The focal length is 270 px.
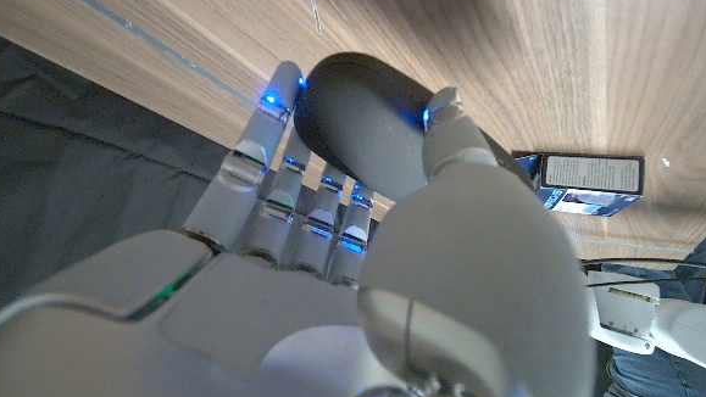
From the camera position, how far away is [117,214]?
0.562 meters

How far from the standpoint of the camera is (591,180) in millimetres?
282

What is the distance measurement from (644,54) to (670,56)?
14 mm

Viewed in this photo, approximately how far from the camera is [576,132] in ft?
0.864

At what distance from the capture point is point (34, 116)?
46.8 cm

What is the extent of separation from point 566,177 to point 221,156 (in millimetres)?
681

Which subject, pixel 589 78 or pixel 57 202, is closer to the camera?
pixel 589 78

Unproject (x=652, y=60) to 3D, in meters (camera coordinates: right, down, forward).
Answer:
(0.196, -0.083, 0.180)

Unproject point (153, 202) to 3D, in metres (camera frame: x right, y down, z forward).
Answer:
(-0.444, 0.010, 0.599)

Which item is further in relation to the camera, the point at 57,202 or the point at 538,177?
the point at 57,202

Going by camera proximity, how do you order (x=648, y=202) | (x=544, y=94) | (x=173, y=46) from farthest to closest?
(x=648, y=202) → (x=173, y=46) → (x=544, y=94)

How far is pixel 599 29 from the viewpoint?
0.171m

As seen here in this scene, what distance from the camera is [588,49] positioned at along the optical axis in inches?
7.22

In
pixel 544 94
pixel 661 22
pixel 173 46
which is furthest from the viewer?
pixel 173 46

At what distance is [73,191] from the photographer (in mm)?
514

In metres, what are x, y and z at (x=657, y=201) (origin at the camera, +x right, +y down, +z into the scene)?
(0.390, 0.004, 0.348)

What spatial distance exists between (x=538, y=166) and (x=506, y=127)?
3.22 inches

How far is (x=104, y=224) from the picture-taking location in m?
0.550

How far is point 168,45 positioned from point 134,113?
352 millimetres

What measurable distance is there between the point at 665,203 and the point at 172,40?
0.616m

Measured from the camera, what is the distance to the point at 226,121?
0.463 m

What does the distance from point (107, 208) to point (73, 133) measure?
141 mm

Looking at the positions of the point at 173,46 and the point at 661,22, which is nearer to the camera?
the point at 661,22
